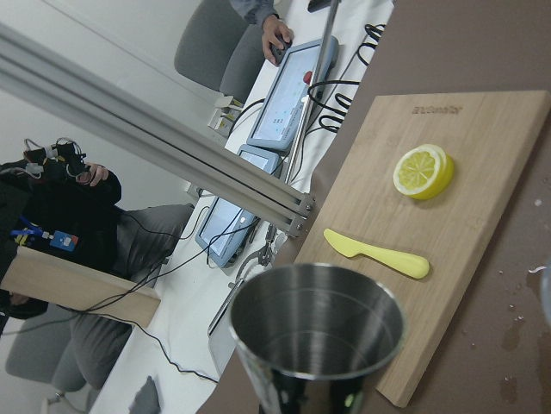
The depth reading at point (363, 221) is 0.50 m.
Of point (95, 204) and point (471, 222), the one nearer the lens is point (471, 222).
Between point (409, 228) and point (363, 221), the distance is 0.07 m.
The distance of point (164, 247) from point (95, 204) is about 0.31 m.
